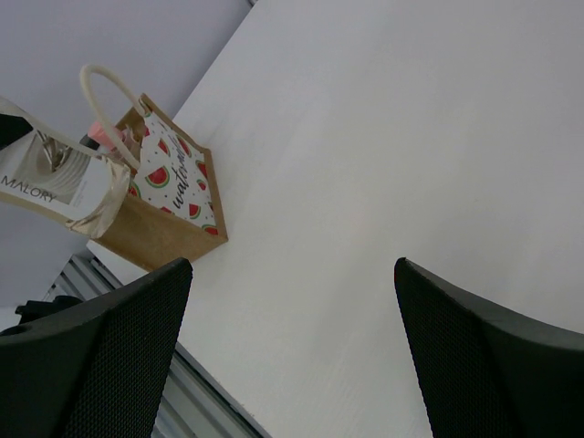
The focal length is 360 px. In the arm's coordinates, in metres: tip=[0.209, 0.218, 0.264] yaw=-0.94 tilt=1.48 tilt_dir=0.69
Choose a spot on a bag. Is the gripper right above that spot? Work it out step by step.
Bag: pixel (53, 177)
Going straight down, the gripper lands at: (430, 364)
Gap right in the picture ≈ -0.264 m
Gap up in the picture ≈ 0.153 m
Picture right, in the arm's axes = (cos(yaw), sin(yaw)) = (cos(-0.94), sin(-0.94)) = (0.590, -0.808)
Picture up, in the arm's axes = (-sin(yaw), cos(yaw)) = (0.808, 0.590)
Move = gap right × picture right + gap up × picture up = -0.264 × (0.590, -0.808) + 0.153 × (0.808, 0.590) = (-0.032, 0.304) m
New position = tip + move = (0.209, 0.218) + (-0.032, 0.304) = (0.177, 0.522) m
Length of the move = √((-0.032)² + 0.304²) = 0.306 m
Lined up (within 0.02 m)? 0.306 ≥ 0.02, so no
